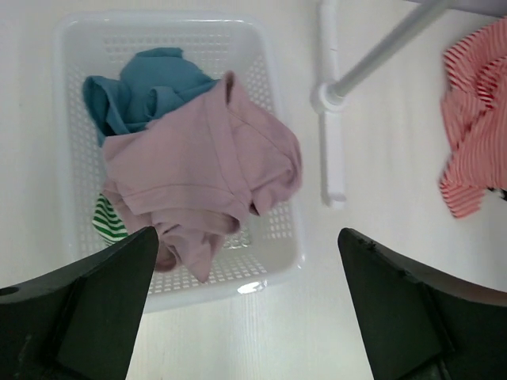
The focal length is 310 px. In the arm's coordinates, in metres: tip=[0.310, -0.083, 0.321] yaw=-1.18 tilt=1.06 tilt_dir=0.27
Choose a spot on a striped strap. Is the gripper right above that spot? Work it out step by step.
Striped strap: pixel (106, 222)
Where the gripper would land: (210, 242)
Offset right in the image ≈ -0.120 m
Offset up in the image ≈ 0.021 m
Image right, in the arm's axes = (cos(yaw), sin(yaw)) = (cos(-1.18), sin(-1.18)) = (0.381, -0.925)
Image up, in the arm's axes = (-sin(yaw), cos(yaw)) = (0.925, 0.381)
Move = offset right × image right + offset up × image up = -0.120 × (0.381, -0.925) + 0.021 × (0.925, 0.381) = (-0.026, 0.119) m
Target = tip + move = (0.310, -0.083) + (-0.026, 0.119) = (0.284, 0.036) m
Length of the move = √((-0.026)² + 0.119²) = 0.122 m
Lined up (within 0.02 m)? 0.122 ≥ 0.02, so no
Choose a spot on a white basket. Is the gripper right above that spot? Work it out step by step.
White basket: pixel (96, 43)
Where the gripper would land: (210, 242)
Offset right in the image ≈ -0.152 m
Offset up in the image ≈ 0.243 m
Image right, in the arm's axes = (cos(yaw), sin(yaw)) = (cos(-1.18), sin(-1.18)) = (0.381, -0.925)
Image up, in the arm's axes = (-sin(yaw), cos(yaw)) = (0.925, 0.381)
Move = offset right × image right + offset up × image up = -0.152 × (0.381, -0.925) + 0.243 × (0.925, 0.381) = (0.167, 0.233) m
Target = tip + move = (0.310, -0.083) + (0.167, 0.233) = (0.477, 0.150) m
Length of the move = √(0.167² + 0.233²) = 0.287 m
Lined up (within 0.02 m)? 0.287 ≥ 0.02, so no
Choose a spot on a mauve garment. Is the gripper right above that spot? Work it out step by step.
Mauve garment: pixel (217, 161)
Where the gripper would land: (210, 242)
Offset right in the image ≈ 0.001 m
Offset up in the image ≈ 0.085 m
Image right, in the arm's axes = (cos(yaw), sin(yaw)) = (cos(-1.18), sin(-1.18)) = (0.381, -0.925)
Image up, in the arm's axes = (-sin(yaw), cos(yaw)) = (0.925, 0.381)
Move = offset right × image right + offset up × image up = 0.001 × (0.381, -0.925) + 0.085 × (0.925, 0.381) = (0.079, 0.031) m
Target = tip + move = (0.310, -0.083) + (0.079, 0.031) = (0.389, -0.052) m
Length of the move = √(0.079² + 0.031²) = 0.085 m
Lined up (within 0.02 m)? 0.085 ≥ 0.02, so no
